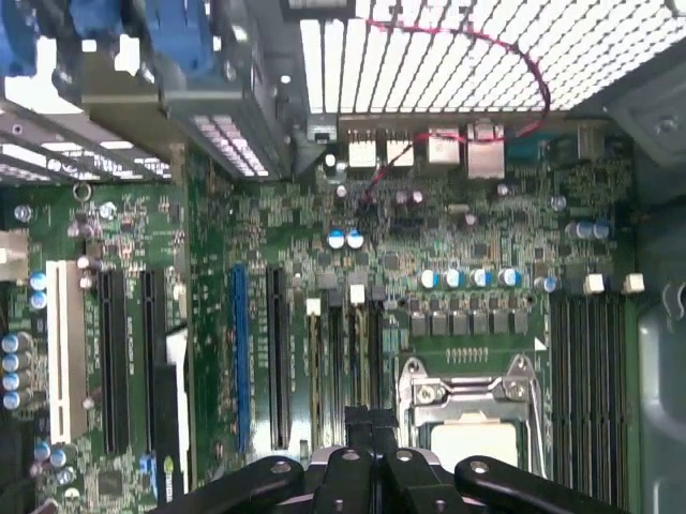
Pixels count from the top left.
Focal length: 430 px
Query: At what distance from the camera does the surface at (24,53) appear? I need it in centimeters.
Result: From the lens, the surface at (24,53) is about 10 centimeters away.
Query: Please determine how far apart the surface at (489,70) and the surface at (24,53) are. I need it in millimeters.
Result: Measured in 3D, the distance from the surface at (489,70) to the surface at (24,53) is 131 millimeters.
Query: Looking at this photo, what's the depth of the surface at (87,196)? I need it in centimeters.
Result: The surface at (87,196) lies at roughly 21 centimeters from the camera.
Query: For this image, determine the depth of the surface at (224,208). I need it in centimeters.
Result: Along the camera's viewing axis, the surface at (224,208) is 19 centimeters out.
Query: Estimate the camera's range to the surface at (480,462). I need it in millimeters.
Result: The z-distance from the camera to the surface at (480,462) is 109 millimeters.
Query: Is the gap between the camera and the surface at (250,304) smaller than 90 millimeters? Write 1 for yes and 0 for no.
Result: 0
